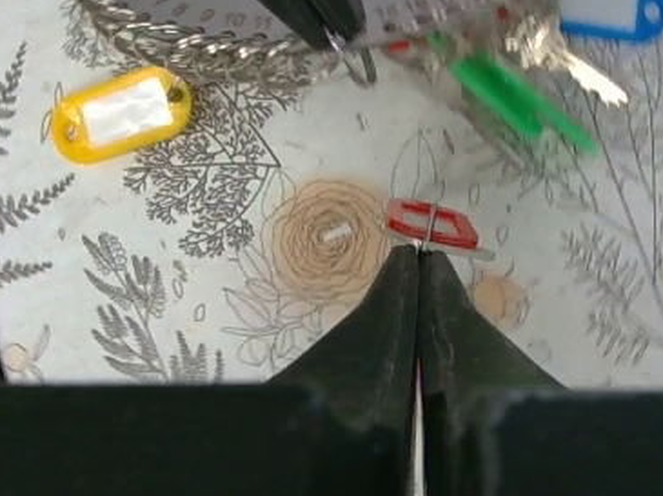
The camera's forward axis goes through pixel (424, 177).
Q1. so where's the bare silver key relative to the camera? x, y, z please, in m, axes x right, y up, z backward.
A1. [0.032, 0.039, -0.203]

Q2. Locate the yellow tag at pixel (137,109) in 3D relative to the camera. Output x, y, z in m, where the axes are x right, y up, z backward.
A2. [-0.086, 0.020, -0.212]

